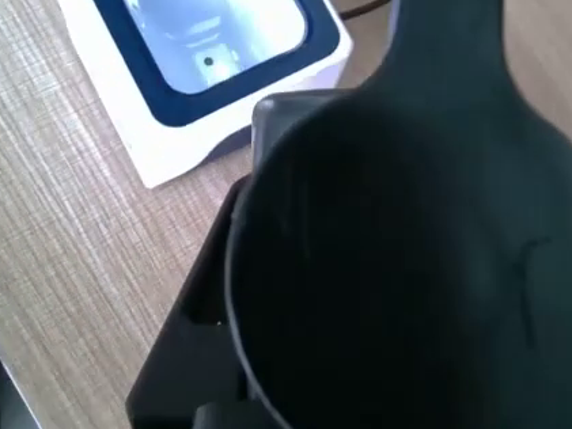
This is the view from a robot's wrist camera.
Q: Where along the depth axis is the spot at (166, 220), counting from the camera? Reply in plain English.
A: The spot at (166, 220) has a depth from the camera of 9.4 inches.
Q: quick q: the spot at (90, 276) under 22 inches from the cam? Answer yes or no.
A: Yes
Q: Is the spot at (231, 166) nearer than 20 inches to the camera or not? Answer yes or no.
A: Yes
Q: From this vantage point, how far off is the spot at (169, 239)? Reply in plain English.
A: The spot at (169, 239) is at a depth of 9.4 inches.
